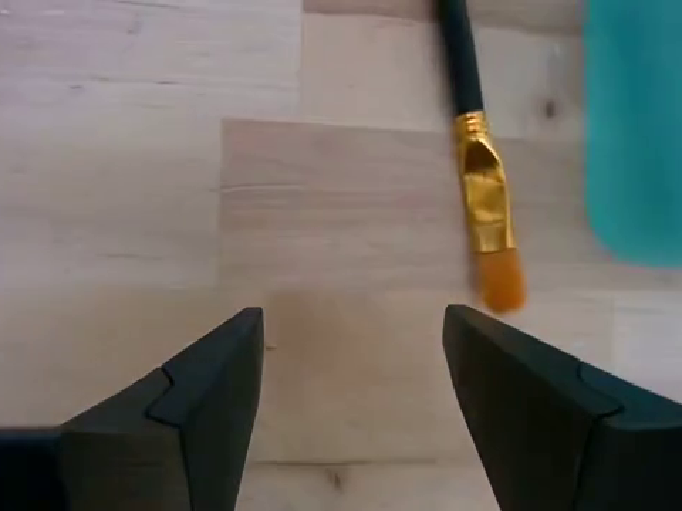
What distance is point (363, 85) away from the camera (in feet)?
0.412

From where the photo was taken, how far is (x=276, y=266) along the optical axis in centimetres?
11.9

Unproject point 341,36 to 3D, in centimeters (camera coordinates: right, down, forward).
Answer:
(0.0, -6.0, 12.5)

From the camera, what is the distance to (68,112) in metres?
0.109

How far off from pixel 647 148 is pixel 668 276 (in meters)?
0.040

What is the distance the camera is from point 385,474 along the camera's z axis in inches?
4.89

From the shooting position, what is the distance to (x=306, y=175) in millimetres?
122

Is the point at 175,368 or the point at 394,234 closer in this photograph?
the point at 175,368

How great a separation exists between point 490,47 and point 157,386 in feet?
0.412

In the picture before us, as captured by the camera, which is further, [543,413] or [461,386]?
[461,386]

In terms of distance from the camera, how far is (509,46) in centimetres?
13.5

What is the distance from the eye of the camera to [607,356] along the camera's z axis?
0.140 m

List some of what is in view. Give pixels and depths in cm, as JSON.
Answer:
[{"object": "dark-handled brush", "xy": [480, 185], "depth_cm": 12.8}]

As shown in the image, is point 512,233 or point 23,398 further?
point 512,233

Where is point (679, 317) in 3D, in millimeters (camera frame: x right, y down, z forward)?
(104, 19, 146)

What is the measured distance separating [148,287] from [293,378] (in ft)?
0.142

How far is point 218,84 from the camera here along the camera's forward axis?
0.117 meters

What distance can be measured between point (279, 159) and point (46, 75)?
0.060 metres
